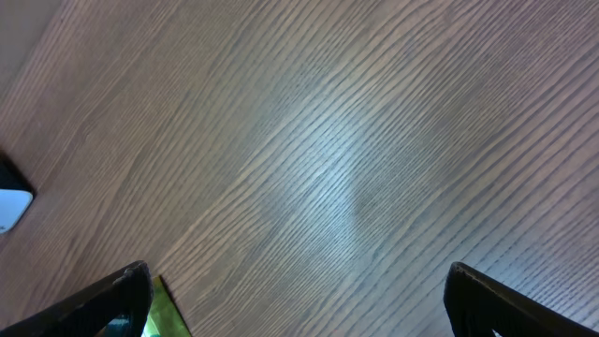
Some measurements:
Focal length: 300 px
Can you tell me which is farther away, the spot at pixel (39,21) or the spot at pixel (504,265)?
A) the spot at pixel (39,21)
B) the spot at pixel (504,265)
A)
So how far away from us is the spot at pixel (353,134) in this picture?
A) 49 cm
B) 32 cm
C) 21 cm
B)
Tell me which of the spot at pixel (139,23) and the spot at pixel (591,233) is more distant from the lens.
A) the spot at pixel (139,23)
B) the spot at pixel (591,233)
A)
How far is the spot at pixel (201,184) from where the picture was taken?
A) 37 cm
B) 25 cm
A)
